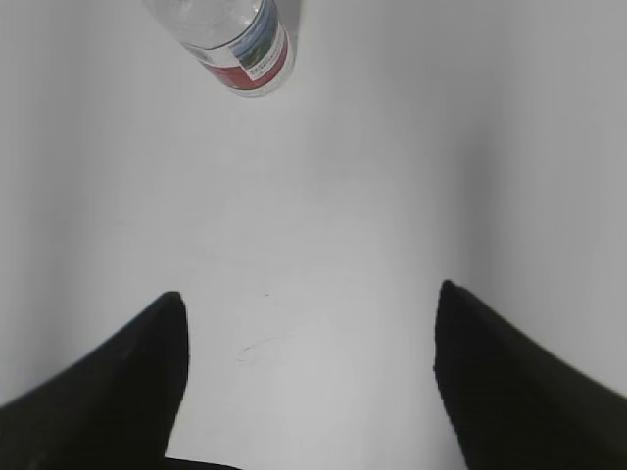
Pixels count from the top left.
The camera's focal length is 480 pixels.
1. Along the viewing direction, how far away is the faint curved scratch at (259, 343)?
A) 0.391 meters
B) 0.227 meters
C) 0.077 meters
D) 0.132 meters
A) 0.391 meters
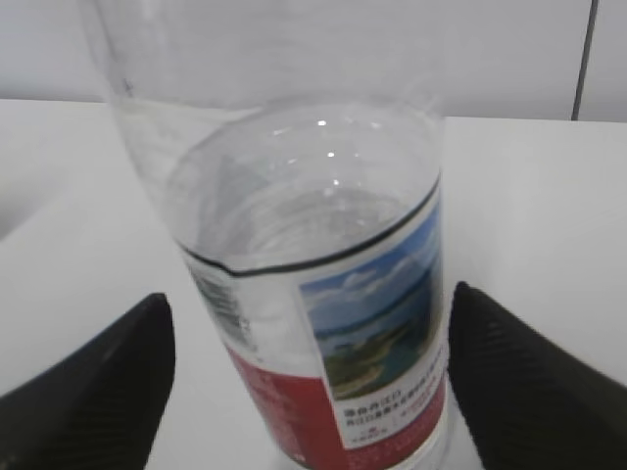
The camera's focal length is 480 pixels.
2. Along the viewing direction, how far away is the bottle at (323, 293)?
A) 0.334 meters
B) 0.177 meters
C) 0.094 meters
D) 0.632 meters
C) 0.094 meters
